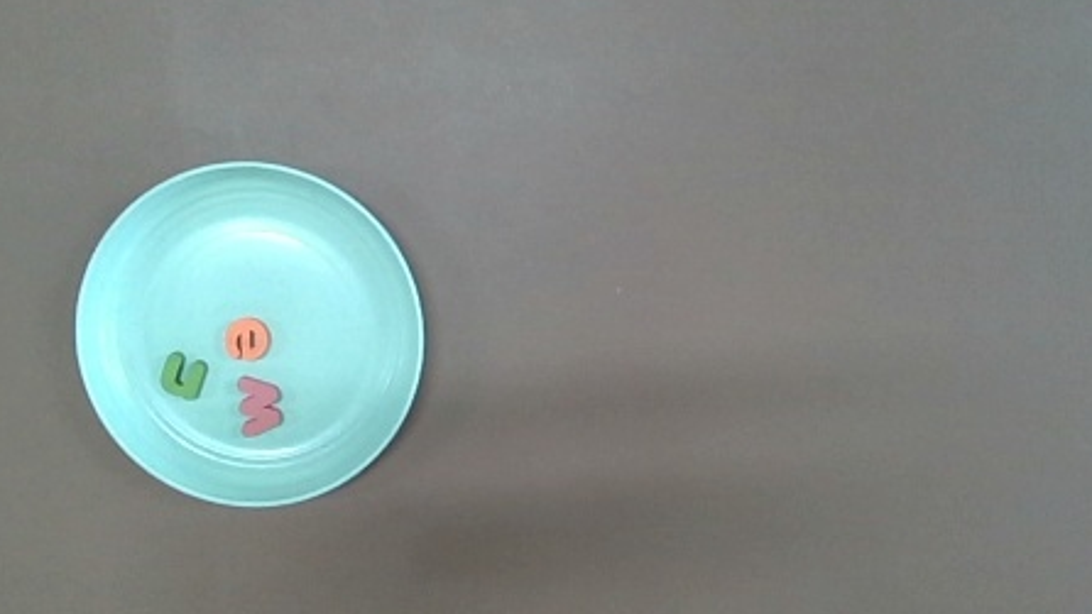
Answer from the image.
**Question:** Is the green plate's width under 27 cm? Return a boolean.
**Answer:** true

